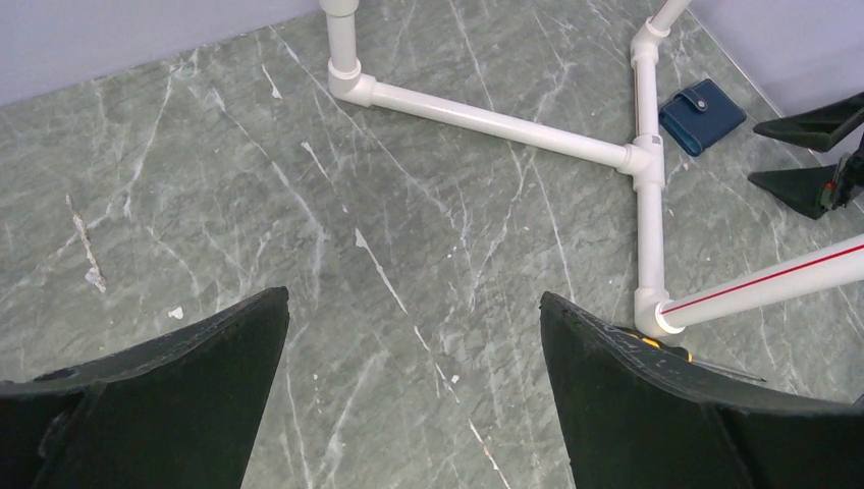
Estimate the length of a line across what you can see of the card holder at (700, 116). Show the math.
Physical size ≈ 7.9 cm
Opposite edges: (680, 91), (720, 139)
Size in pixels = √((720 - 680)² + (139 - 91)²) = 62 px
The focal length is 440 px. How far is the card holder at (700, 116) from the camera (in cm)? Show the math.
Distance = focal length · physical size / size in pixels = 440 · 7.9 / 62 = 56.1 cm
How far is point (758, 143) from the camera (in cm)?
58.6
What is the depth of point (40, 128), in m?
0.427
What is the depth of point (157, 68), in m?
0.469
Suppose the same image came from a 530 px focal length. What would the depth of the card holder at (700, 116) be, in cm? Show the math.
Distance = focal length · physical size / size in pixels = 530 · 7.9 / 62 = 67.5 cm
